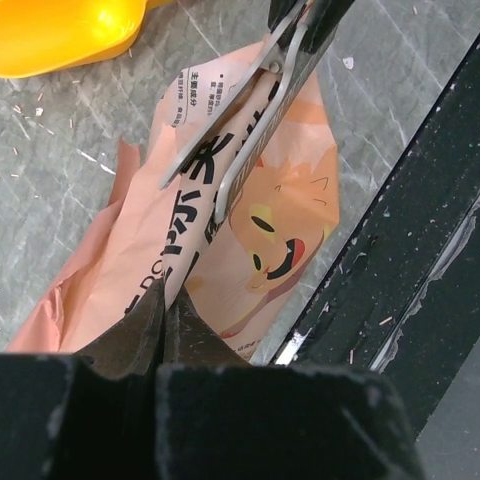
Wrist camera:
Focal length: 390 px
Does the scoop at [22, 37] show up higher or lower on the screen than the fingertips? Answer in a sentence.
The scoop at [22, 37] is higher in the photo.

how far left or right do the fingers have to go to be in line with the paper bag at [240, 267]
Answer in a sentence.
Centering the tool tip on the paper bag calls for a sideways translation of 30 mm to the right.

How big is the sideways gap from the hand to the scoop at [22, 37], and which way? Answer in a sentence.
The lateral offset of the scoop from the gripper fingertips is 108 mm to the left.

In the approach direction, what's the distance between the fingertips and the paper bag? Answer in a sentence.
Along the tool axis, the paper bag sits beyond the tool tip by 25 mm.

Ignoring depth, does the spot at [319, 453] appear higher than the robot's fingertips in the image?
No.

